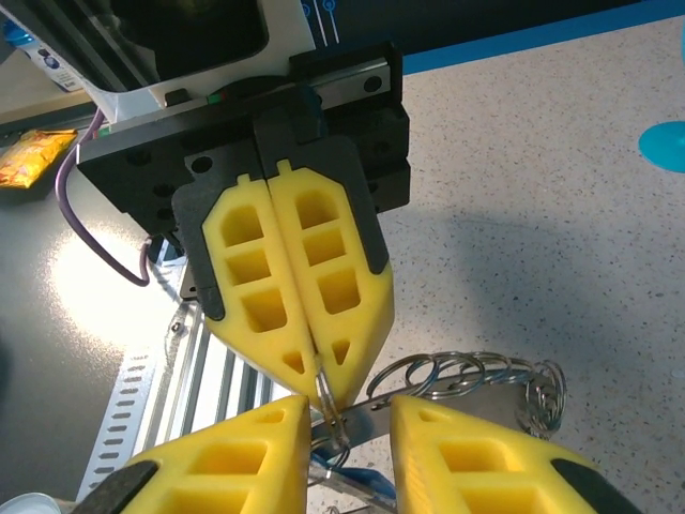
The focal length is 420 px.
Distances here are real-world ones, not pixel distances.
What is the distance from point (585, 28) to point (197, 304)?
0.619m

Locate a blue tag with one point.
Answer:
(374,480)

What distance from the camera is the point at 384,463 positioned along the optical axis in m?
0.294

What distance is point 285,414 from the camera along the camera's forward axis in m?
0.080

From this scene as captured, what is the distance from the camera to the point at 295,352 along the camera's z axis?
4.18 inches

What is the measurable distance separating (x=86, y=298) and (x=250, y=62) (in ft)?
1.421

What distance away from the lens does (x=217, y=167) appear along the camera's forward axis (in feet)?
0.397

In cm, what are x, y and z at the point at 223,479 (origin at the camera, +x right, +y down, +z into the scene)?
(-1.7, 3.1, 6.0)

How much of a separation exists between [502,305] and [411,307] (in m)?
0.075

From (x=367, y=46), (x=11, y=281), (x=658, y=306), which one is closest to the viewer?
(x=367, y=46)

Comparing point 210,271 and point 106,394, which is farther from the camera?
point 106,394

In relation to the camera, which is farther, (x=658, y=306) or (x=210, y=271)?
(x=658, y=306)

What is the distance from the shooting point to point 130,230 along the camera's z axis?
20.44 inches

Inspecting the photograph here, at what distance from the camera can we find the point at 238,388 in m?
0.356

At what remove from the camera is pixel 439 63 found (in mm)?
598

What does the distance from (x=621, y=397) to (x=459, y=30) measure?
0.546 m

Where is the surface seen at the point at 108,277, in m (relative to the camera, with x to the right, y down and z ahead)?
(-0.269, 0.019, 0.476)

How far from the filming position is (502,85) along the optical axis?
0.525 metres

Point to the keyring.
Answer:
(334, 412)
